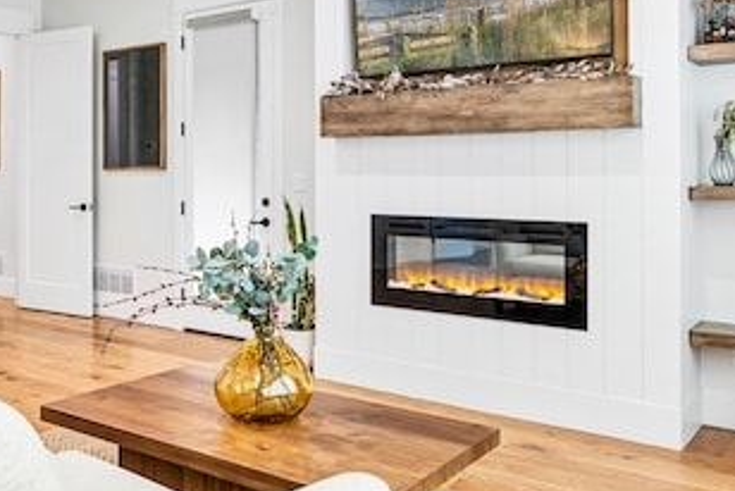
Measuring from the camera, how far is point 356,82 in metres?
4.06

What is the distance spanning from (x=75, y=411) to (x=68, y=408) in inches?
1.7

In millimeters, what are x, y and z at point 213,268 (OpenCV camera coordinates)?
(-412, 58, 2109)

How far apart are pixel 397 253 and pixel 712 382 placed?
155 cm

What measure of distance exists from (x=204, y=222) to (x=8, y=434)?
4861 mm

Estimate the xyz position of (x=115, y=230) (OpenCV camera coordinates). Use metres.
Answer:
(-1.94, -0.12, 6.03)

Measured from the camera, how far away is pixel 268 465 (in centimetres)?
190

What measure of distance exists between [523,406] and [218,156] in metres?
2.91

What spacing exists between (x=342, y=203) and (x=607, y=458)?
5.98 feet

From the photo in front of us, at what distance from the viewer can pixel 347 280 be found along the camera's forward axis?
425 centimetres

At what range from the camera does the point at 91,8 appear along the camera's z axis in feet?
19.9

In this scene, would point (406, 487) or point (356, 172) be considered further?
point (356, 172)

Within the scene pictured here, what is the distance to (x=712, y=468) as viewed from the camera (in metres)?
3.14

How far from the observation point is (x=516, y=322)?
375 centimetres

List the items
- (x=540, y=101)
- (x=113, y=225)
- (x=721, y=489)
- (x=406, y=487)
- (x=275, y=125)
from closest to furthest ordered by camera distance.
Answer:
(x=406, y=487), (x=721, y=489), (x=540, y=101), (x=275, y=125), (x=113, y=225)

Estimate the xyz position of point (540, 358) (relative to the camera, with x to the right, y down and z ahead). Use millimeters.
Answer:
(777, 507, 3676)

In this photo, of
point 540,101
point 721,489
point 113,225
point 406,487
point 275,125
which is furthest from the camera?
point 113,225

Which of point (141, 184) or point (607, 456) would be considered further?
point (141, 184)

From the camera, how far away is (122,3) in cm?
586

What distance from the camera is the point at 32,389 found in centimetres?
401

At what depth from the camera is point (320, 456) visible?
6.48 feet

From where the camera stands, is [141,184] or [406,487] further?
[141,184]

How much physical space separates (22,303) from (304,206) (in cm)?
297
